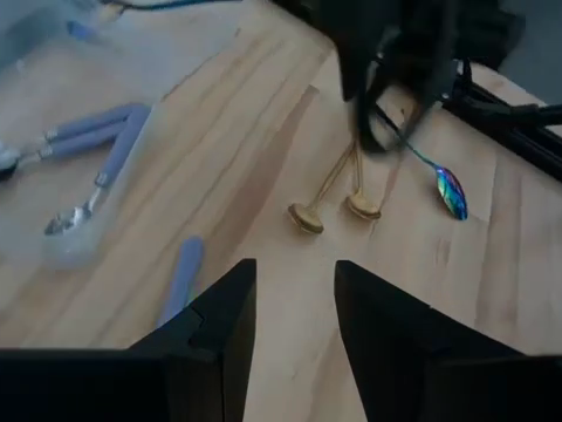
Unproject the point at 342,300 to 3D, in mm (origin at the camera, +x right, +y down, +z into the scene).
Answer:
(16, 23, 98)

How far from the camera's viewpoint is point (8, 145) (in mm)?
291

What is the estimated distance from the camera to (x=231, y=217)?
1.146 ft

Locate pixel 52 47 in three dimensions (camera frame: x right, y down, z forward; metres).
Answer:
(-0.229, -0.163, 0.367)

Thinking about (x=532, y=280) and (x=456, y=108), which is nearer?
(x=532, y=280)

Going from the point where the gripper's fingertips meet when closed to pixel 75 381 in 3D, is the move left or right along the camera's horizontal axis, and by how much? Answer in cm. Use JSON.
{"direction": "left", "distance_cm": 2.4}

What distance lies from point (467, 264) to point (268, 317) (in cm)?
24.9

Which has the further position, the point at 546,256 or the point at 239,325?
the point at 546,256

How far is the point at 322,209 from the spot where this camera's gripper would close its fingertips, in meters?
0.29

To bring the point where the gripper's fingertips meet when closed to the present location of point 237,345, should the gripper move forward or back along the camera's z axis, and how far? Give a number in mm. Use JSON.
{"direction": "back", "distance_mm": 38}

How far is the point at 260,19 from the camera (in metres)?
0.51

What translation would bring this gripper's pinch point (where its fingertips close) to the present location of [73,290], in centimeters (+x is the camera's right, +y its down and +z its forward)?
(-15.9, 3.8, 16.2)

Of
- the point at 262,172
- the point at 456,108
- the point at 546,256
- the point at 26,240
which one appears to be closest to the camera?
the point at 26,240

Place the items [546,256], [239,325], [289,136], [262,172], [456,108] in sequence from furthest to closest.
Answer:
[456,108] → [546,256] → [289,136] → [262,172] → [239,325]

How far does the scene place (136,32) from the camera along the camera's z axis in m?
0.42

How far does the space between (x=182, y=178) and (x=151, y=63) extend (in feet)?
0.49

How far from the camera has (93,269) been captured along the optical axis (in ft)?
0.93

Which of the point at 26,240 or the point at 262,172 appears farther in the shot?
the point at 262,172

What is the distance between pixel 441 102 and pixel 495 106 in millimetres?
80

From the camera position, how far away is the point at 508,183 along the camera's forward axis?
20.89 inches

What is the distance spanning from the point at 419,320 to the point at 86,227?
285 mm

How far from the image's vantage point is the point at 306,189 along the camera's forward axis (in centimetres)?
39.8

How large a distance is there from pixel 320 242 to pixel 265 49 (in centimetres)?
27.0

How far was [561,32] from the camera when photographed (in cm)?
323.7

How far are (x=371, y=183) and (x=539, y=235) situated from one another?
248 mm

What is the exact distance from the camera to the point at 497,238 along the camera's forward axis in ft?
1.54

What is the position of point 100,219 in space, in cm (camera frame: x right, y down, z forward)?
(-14.8, 0.7, 30.2)
